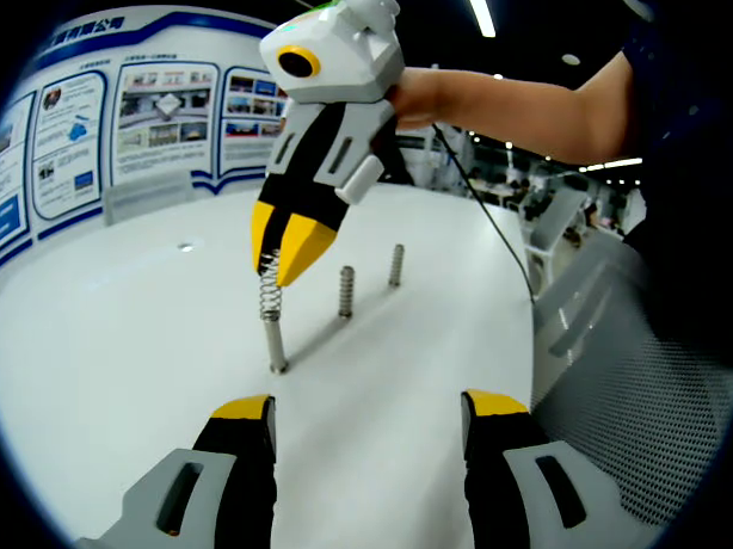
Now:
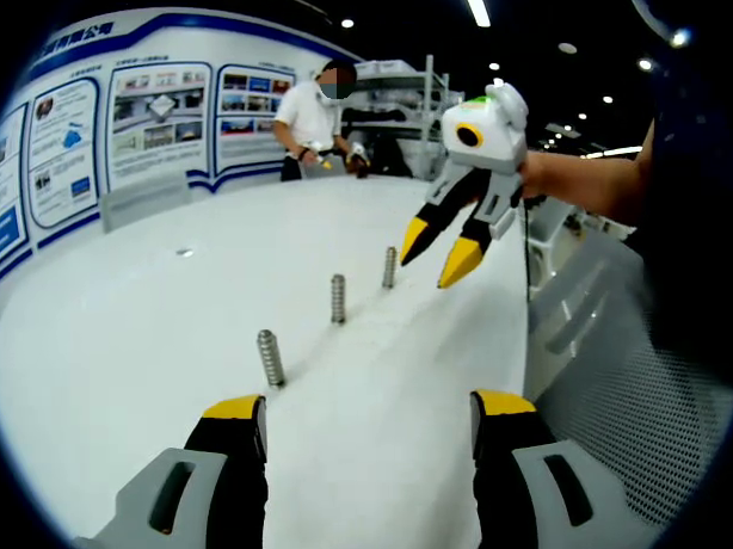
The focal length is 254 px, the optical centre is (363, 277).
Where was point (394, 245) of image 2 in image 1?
[402, 242]
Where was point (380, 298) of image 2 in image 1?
[386, 295]
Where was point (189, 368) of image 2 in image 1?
[188, 356]
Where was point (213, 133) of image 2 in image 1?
[217, 134]
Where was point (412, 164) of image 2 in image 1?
[414, 172]
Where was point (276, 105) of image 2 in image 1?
[280, 109]
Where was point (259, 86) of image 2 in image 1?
[265, 90]
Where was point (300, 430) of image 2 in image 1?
[305, 422]
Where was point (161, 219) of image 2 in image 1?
[164, 214]
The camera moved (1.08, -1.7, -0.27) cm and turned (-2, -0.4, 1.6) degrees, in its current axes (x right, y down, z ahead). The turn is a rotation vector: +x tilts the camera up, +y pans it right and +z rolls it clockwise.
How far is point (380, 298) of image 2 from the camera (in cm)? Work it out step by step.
Match in image 1: (386, 295)
Lens distortion: small
With the camera's turn undone = (386, 295) rotated by (2, 0.4, -1.6) degrees = (388, 285)
Disparity in y = 285 - 298 = -13 px
Pixels from centre = 285 - 277 = 8 px
Depth = (focal length * move down - pixels from centre * move ahead) / disparity = (254 * (-1.7) - 8 * (-0.27)) / (-13) = (-431.8 - (-2.16)) / (-13) = -429.64 / (-13) = 33.0 cm
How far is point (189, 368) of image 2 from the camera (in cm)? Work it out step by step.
Match in image 1: (188, 356)
Lens distortion: too large to triangulate
Depth by eye ≈ 19.4 cm
